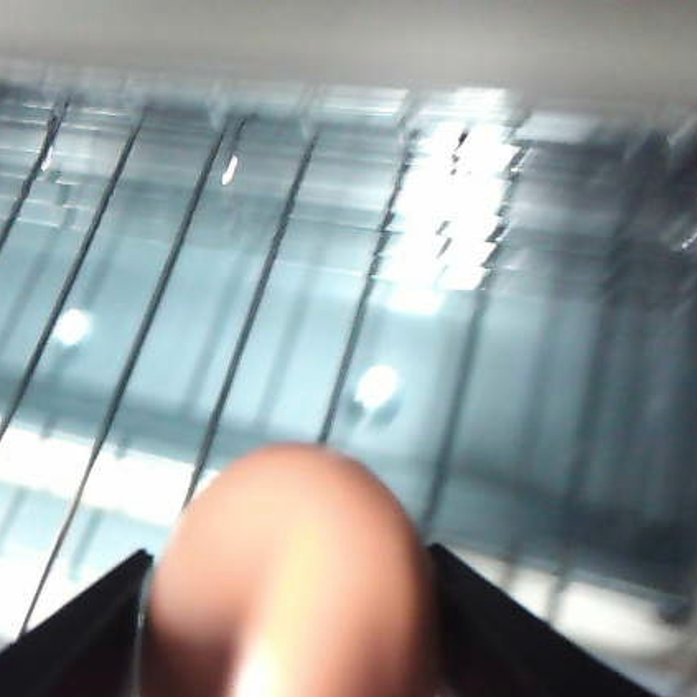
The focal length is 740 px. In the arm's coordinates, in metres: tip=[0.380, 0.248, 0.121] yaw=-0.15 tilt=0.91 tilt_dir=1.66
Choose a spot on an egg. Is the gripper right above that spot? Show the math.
Egg: pixel (290, 633)
Going straight down, the gripper lands at: (292, 571)
Offset right in the image ≈ 0.007 m
Offset up in the image ≈ -0.015 m
Image right, in the arm's axes = (cos(yaw), sin(yaw)) = (cos(-0.15), sin(-0.15)) = (0.989, -0.149)
Image up, in the arm's axes = (-sin(yaw), cos(yaw)) = (0.149, 0.989)
Move = offset right * image right + offset up * image up = 0.007 * (0.989, -0.149) + (-0.015) * (0.149, 0.989) = (0.005, -0.016) m
Target = tip + move = (0.380, 0.248) + (0.005, -0.016) = (0.385, 0.232) m
Distance to move = sqrt(0.005^2 + (-0.016)^2) = 0.017 m
Lined up (within 0.02 m)? 0.017 < 0.02, so yes
